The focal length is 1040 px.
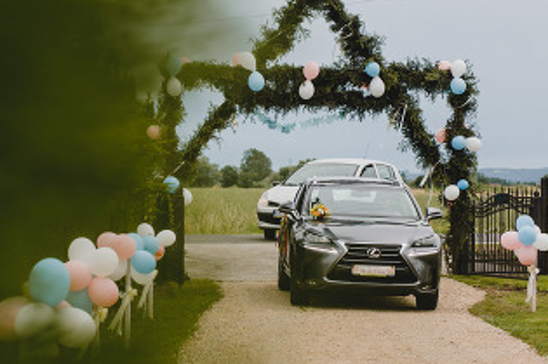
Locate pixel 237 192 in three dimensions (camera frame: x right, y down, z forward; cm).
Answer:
(-95, 27, 2692)

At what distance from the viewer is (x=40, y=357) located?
2.68 feet

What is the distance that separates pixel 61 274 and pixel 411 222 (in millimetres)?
13783

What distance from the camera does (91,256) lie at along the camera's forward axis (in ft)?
3.52

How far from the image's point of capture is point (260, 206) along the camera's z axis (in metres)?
25.7

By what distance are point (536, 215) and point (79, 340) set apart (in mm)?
20343

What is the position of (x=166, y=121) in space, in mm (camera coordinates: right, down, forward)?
(-88, -49, 843)

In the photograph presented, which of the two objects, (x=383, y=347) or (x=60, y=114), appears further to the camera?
(x=383, y=347)

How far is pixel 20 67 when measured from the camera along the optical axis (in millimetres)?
546

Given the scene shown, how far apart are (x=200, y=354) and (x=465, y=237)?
65.2ft

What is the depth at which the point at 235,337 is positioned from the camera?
2.83ft

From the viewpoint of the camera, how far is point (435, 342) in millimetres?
11585

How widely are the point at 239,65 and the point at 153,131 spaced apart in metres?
0.17

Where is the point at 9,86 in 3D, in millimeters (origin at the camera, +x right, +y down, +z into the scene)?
(-141, -51, 546)

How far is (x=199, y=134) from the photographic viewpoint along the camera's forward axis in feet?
3.29

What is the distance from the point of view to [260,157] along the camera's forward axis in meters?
1.37

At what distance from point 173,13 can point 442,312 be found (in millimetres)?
14040

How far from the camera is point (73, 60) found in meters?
0.57

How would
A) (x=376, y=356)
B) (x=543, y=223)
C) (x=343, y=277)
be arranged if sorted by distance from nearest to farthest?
(x=376, y=356) < (x=343, y=277) < (x=543, y=223)

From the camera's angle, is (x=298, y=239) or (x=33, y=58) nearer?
(x=33, y=58)

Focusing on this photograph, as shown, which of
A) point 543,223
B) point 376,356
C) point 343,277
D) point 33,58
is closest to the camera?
point 33,58

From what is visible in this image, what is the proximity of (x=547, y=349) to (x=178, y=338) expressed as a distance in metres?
11.0

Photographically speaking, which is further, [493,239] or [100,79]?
[493,239]
